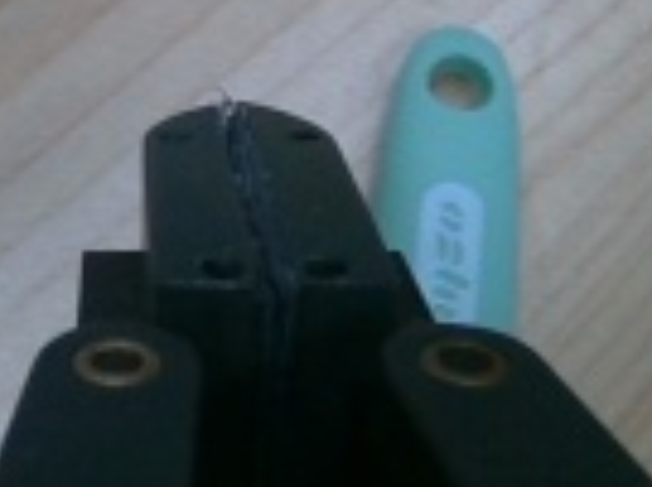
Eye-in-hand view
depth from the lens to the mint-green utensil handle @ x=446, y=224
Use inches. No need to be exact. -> 5 in.
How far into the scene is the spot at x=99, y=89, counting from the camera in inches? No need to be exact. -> 5 in.
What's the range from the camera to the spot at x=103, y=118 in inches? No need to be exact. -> 5 in.
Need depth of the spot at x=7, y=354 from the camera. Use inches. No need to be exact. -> 5 in.
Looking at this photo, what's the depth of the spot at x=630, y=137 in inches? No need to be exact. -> 6 in.
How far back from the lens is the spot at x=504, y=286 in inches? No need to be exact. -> 5 in.
